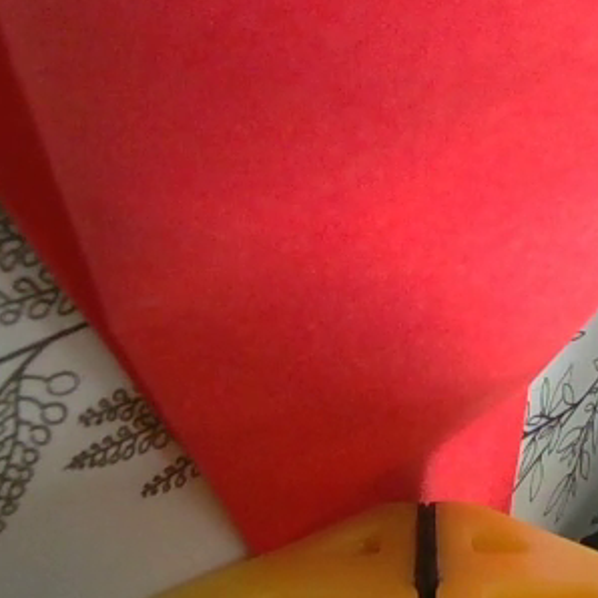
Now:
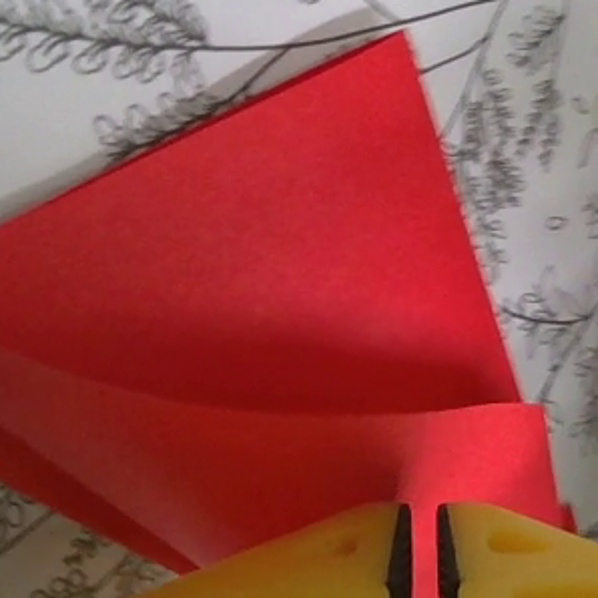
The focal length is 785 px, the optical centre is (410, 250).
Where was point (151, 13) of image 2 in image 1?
out of view
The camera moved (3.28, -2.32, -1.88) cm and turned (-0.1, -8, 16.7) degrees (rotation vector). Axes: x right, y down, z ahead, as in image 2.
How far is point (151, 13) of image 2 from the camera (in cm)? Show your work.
Match in image 1: out of view, so can't triangulate
Estimated depth: about 9.1 cm
